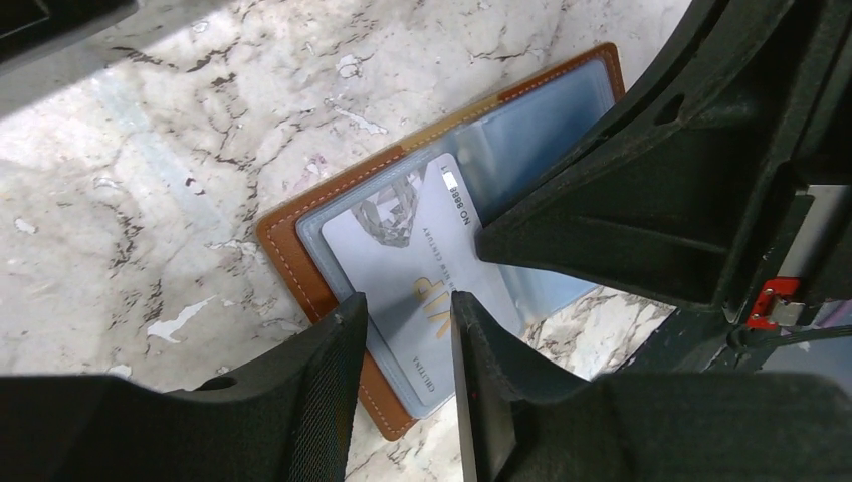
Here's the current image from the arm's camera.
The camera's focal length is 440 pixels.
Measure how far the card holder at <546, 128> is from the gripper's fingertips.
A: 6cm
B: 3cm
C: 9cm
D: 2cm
C
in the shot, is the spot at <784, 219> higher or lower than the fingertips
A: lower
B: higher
B
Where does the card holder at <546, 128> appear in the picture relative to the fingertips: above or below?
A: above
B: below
A
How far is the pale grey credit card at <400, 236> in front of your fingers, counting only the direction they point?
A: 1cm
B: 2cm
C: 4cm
B
